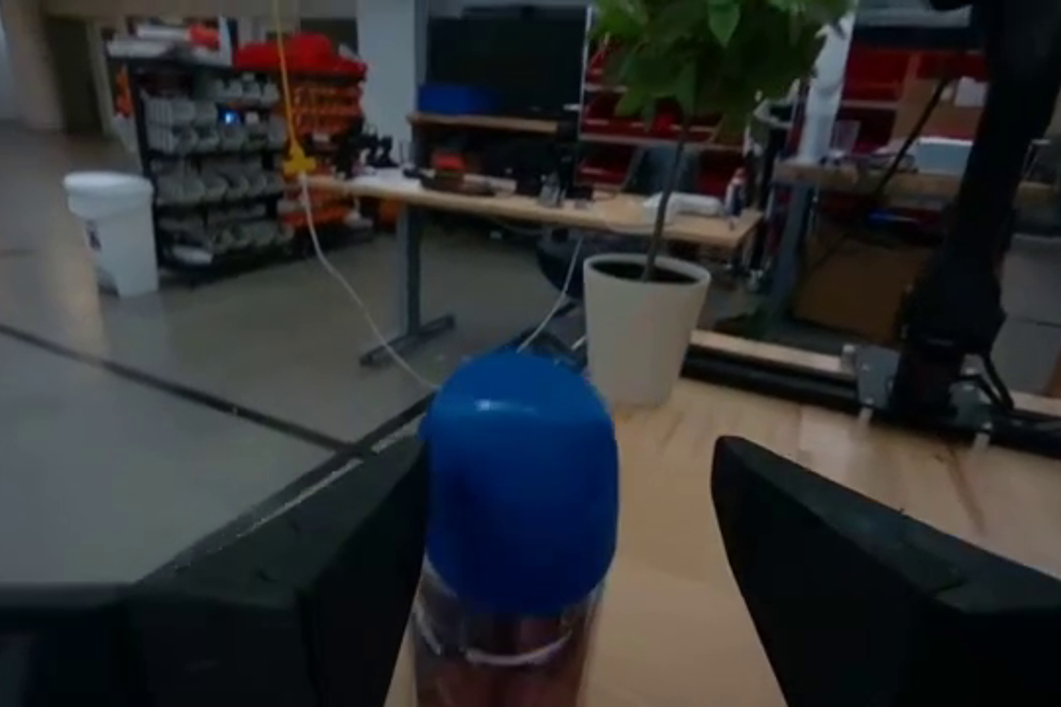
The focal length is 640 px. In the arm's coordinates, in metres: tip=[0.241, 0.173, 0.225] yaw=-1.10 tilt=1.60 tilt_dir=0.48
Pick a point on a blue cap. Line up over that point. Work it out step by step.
Blue cap: pixel (517, 421)
Spot straight below the gripper: (578, 545)
Gap right in the image ≈ -0.012 m
Gap up in the image ≈ 0.007 m
Image right, in the arm's axes = (cos(yaw), sin(yaw)) = (cos(-1.10), sin(-1.10)) = (0.454, -0.891)
Image up, in the arm's axes = (-sin(yaw), cos(yaw)) = (0.891, 0.454)
Move = gap right × image right + gap up × image up = -0.012 × (0.454, -0.891) + 0.007 × (0.891, 0.454) = (0.001, 0.014) m
Goal = tip + move = (0.241, 0.173) + (0.001, 0.014) = (0.242, 0.187) m
Length of the move = √(0.001² + 0.014²) = 0.014 m
Lined up to begin with (within 0.02 m)? 0.014 < 0.02, so yes
